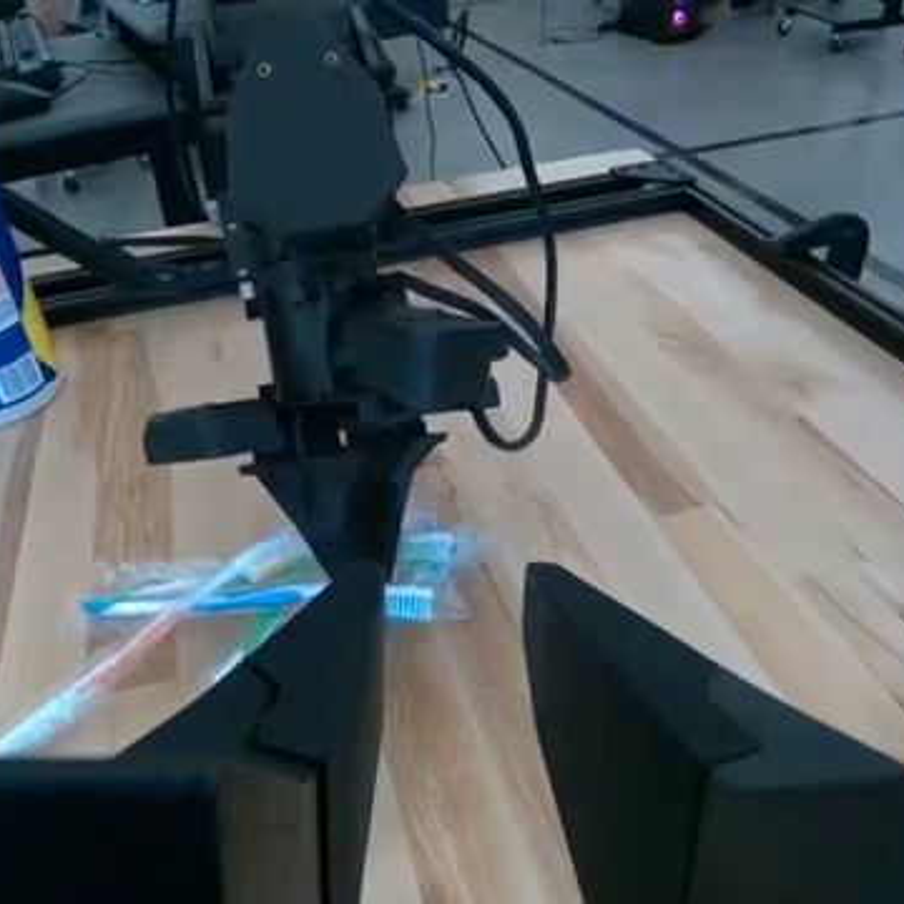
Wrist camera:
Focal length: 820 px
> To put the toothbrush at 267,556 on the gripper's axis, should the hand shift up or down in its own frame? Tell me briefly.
You'd move down.
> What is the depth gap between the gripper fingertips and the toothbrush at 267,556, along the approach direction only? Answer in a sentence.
The forward distance from the fingertips along the gripper's pointing direction to the toothbrush at 267,556 is 27 cm.
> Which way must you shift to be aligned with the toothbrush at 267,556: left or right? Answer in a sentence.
Horizontally, the toothbrush at 267,556 is offset from the gripper to the left.
